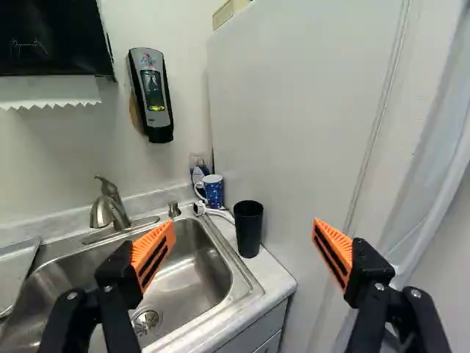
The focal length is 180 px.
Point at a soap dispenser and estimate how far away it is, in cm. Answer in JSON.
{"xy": [152, 95], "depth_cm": 57.5}
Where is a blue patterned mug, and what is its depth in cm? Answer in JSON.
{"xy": [213, 191], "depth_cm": 74.3}
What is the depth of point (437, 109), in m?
0.202
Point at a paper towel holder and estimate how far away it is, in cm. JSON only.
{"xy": [52, 36], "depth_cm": 33.9}
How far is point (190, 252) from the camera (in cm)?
76.6
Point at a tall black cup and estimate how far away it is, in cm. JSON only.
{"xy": [249, 228], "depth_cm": 48.8}
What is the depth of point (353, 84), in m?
0.260
